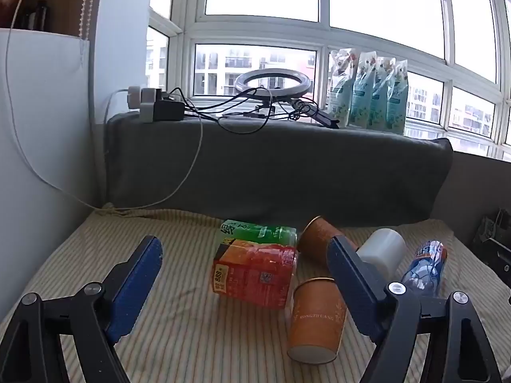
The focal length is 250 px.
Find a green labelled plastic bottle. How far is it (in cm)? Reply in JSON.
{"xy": [256, 232], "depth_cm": 35.2}
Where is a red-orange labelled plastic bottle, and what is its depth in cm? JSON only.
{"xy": [254, 274], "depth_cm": 25.8}
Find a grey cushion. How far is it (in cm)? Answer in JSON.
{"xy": [280, 170], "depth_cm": 48.6}
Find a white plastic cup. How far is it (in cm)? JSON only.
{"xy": [382, 250], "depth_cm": 29.0}
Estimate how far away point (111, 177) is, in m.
0.497
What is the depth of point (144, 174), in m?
0.492
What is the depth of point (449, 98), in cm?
108.6
